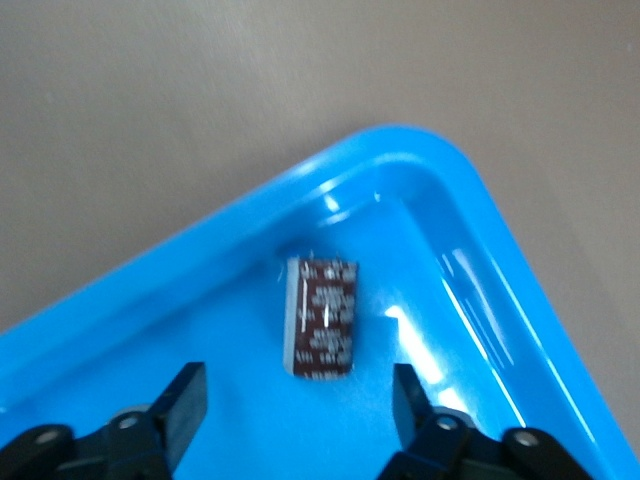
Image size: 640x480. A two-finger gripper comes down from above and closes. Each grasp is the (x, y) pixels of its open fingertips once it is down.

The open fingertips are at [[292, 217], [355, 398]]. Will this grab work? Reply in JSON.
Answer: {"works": false, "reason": "blocked"}

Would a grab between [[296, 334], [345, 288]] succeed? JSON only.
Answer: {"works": false, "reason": "too_narrow"}

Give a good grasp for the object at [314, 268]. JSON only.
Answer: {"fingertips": [[260, 309], [374, 312]]}

